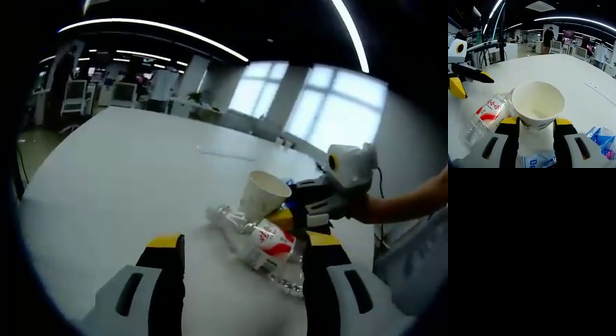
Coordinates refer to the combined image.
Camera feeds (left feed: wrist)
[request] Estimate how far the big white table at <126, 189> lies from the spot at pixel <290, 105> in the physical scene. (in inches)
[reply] Estimated: 128.5 in.
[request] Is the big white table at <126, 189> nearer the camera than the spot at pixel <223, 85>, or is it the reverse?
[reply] The big white table at <126, 189> is closer to the camera.
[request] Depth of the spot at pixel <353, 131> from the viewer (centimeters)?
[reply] Close to 185.6 cm.
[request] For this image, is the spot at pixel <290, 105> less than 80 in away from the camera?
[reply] No.
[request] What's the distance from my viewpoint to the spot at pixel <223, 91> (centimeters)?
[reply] 466.4 cm from the camera.
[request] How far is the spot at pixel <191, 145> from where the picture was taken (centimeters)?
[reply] 48.6 cm from the camera.
